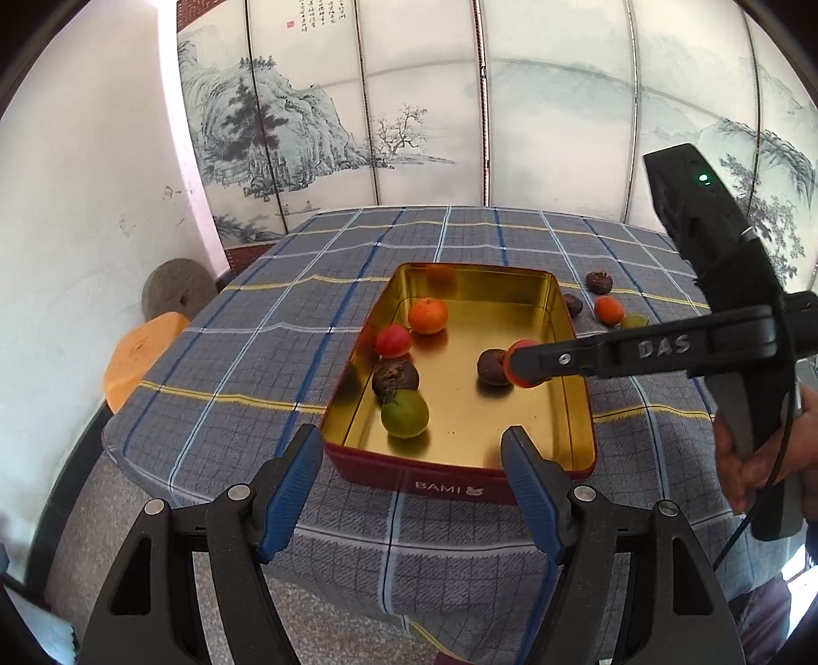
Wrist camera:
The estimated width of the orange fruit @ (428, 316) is 0.04 m.
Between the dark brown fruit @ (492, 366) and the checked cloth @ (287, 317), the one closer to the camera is the dark brown fruit.
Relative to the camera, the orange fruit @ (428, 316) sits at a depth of 0.31 m.
